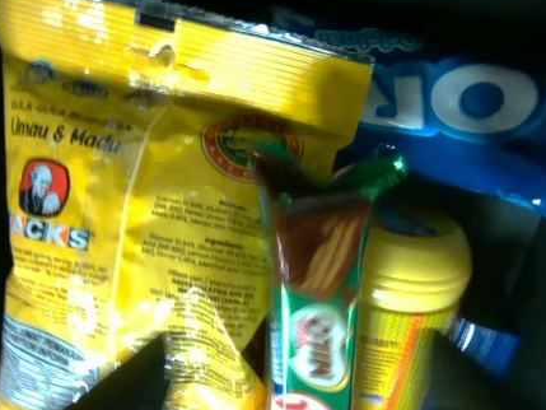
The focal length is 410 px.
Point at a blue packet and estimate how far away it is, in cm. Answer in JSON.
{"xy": [490, 133], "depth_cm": 11.9}
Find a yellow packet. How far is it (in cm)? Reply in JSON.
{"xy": [153, 84], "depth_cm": 12.6}
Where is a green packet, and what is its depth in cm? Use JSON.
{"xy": [315, 212], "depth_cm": 9.6}
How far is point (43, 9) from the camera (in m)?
0.120
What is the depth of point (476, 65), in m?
0.117
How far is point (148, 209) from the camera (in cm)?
11.1
